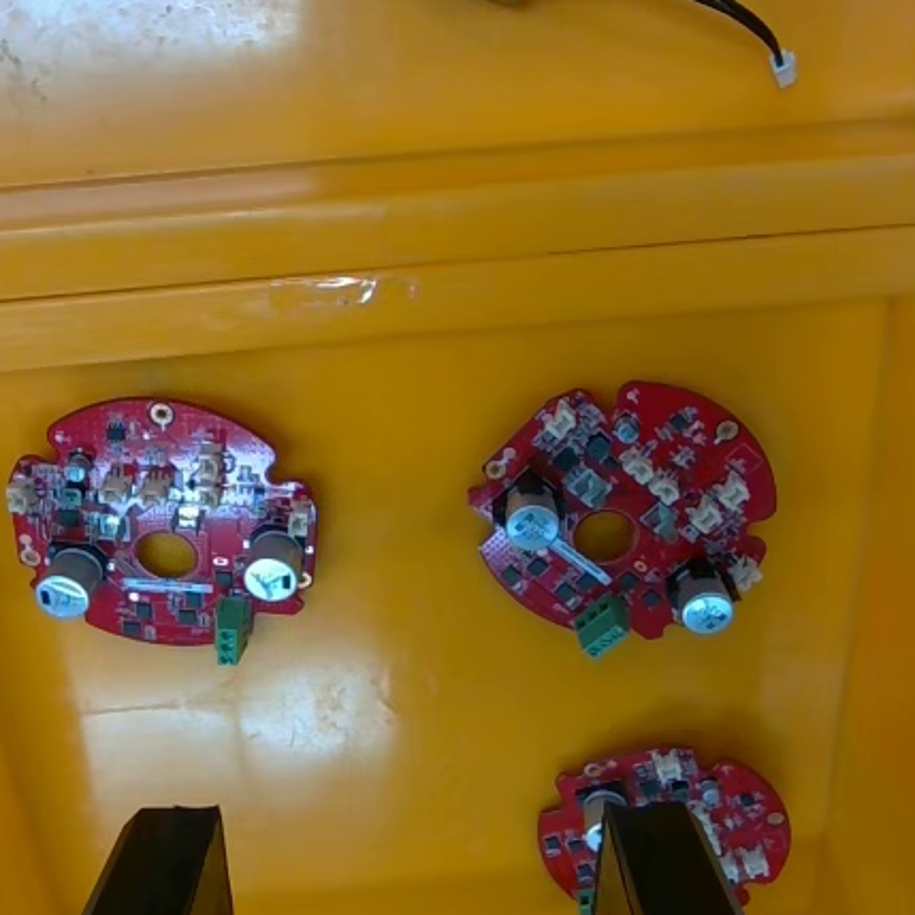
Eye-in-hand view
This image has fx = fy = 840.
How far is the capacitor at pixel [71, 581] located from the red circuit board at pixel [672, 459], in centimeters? About 18.1 centimeters, straight-line.
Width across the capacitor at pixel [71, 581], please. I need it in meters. It's about 0.014 meters across.
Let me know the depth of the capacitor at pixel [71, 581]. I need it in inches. Around 9.6 inches.
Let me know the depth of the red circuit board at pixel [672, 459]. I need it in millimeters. 251 millimeters from the camera.
